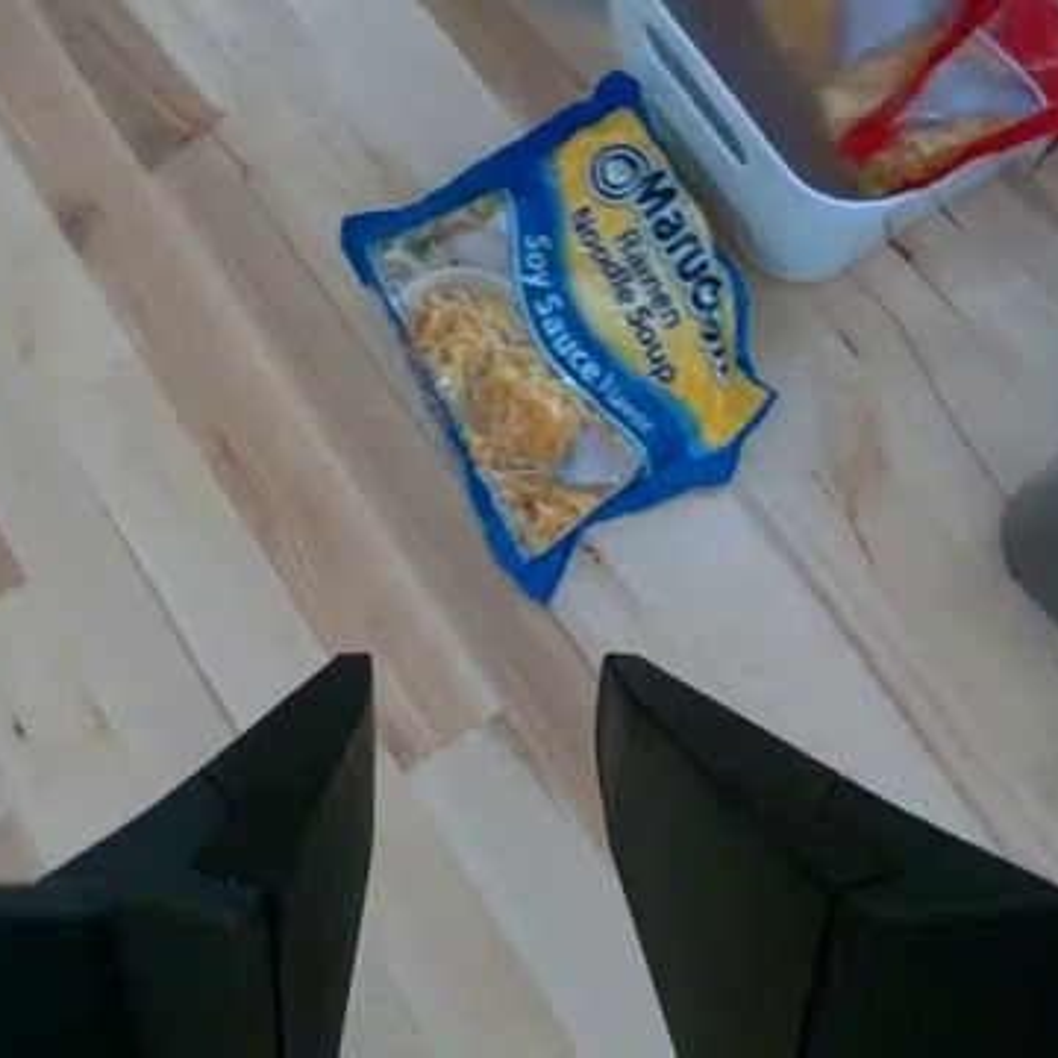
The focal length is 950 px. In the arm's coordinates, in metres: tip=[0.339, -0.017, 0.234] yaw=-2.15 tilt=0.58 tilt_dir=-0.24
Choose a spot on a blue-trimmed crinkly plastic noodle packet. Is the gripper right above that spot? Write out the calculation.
Blue-trimmed crinkly plastic noodle packet: pixel (559, 289)
Spot straight below the gripper: (571, 702)
Offset right in the picture ≈ 0.003 m
Offset up in the picture ≈ 0.139 m
Picture right, in the arm's axes = (cos(yaw), sin(yaw)) = (cos(-2.15), sin(-2.15)) = (-0.547, -0.837)
Picture up, in the arm's axes = (-sin(yaw), cos(yaw)) = (0.837, -0.547)
Move = offset right × picture right + offset up × picture up = 0.003 × (-0.547, -0.837) + 0.139 × (0.837, -0.547) = (0.115, -0.079) m
New position = tip + move = (0.339, -0.017) + (0.115, -0.079) = (0.454, -0.096) m
Distance to move = √(0.115² + (-0.079)²) = 0.140 m
Lined up (within 0.02 m)? 0.140 ≥ 0.02, so no
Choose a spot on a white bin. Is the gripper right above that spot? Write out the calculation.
White bin: pixel (803, 230)
Spot straight below the gripper: (571, 702)
Offset right in the picture ≈ 0.079 m
Offset up in the picture ≈ 0.144 m
Picture right, in the arm's axes = (cos(yaw), sin(yaw)) = (cos(-2.15), sin(-2.15)) = (-0.547, -0.837)
Picture up, in the arm's axes = (-sin(yaw), cos(yaw)) = (0.837, -0.547)
Move = offset right × picture right + offset up × picture up = 0.079 × (-0.547, -0.837) + 0.144 × (0.837, -0.547) = (0.077, -0.145) m
New position = tip + move = (0.339, -0.017) + (0.077, -0.145) = (0.416, -0.162) m
Distance to move = √(0.077² + (-0.145)²) = 0.164 m
Lined up (within 0.02 m)? 0.164 ≥ 0.02, so no
